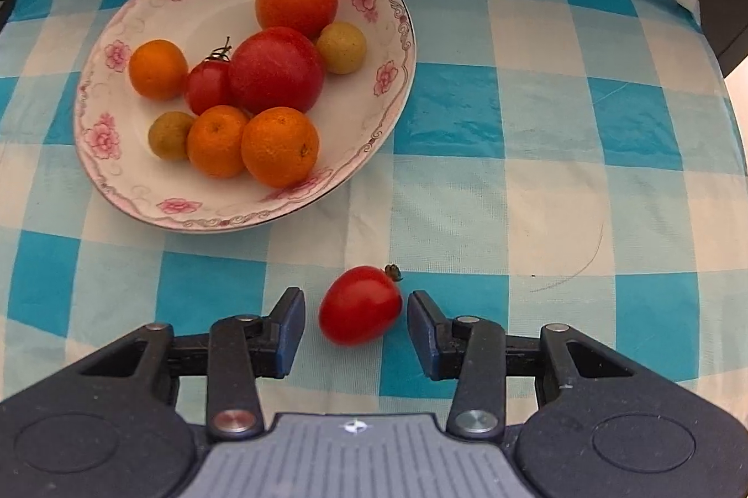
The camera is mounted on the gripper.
Prompt: Is the small red oval tomato located at (361, 305) small enough across to fit a 4 cm opening?
Response: Yes

Prompt: What depth would a depth sensor at the camera report for the small red oval tomato located at (361, 305), in cm?
Response: 13.6

